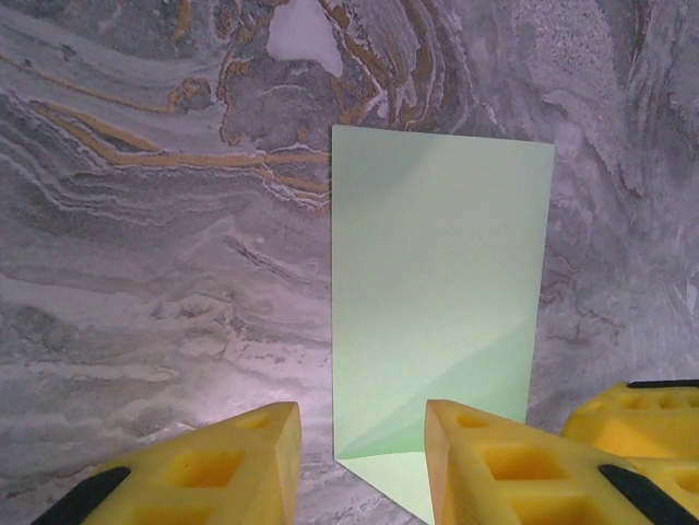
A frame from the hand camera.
What is the depth value of point 466,45, in inches? Number only.
5.5

the depth at point 251,417, in inches? Number only.
3.2

the camera and point 375,97 more than 2in apart?
Yes.

